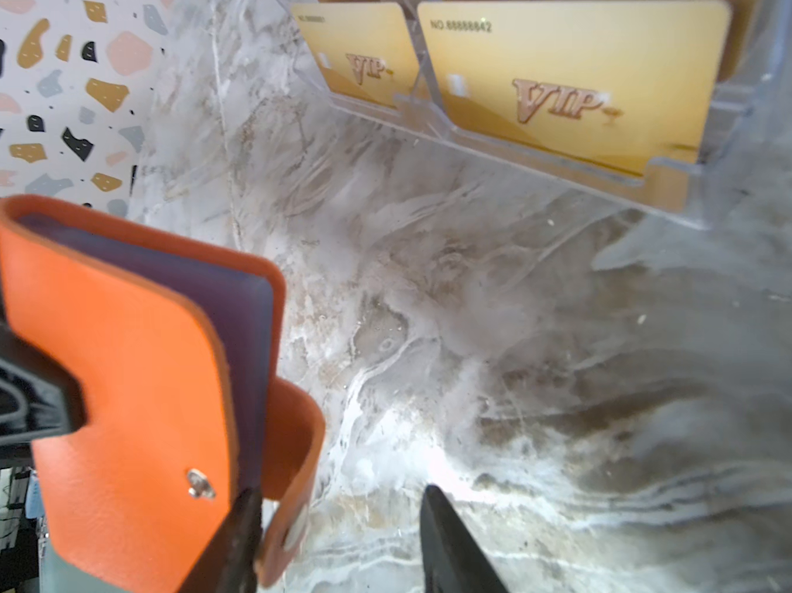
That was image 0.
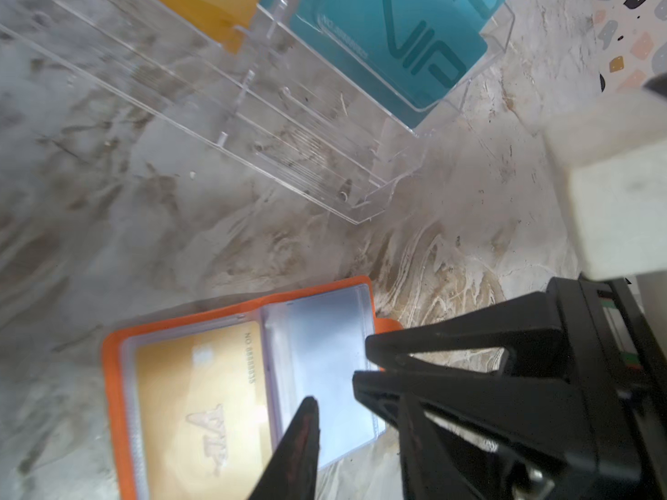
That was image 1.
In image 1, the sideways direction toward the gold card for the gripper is left.
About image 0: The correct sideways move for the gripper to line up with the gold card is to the right.
